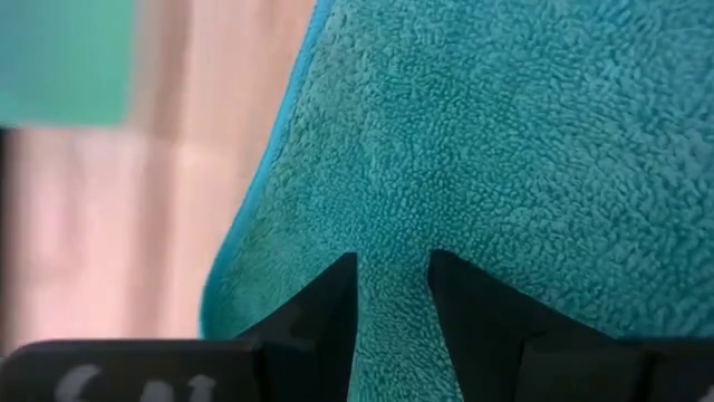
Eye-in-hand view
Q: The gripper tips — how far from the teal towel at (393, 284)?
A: ~5 millimeters
